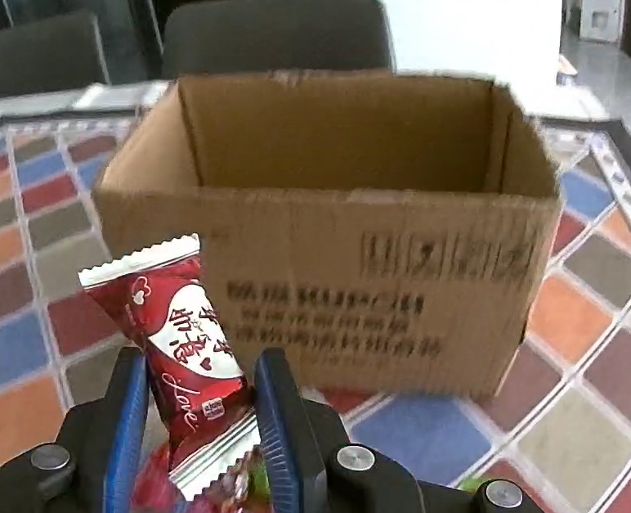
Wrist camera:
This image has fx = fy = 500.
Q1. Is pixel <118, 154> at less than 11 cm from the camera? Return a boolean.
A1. false

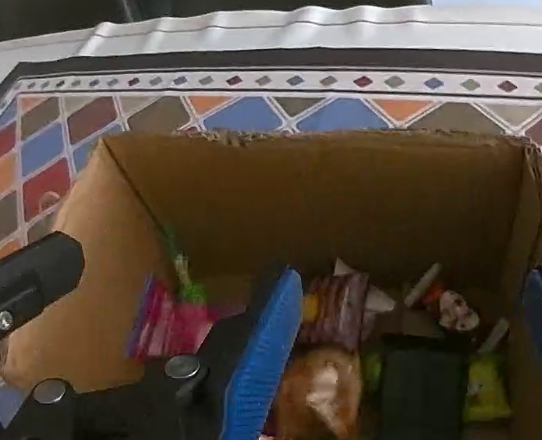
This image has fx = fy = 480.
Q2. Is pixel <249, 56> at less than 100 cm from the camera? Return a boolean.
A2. true

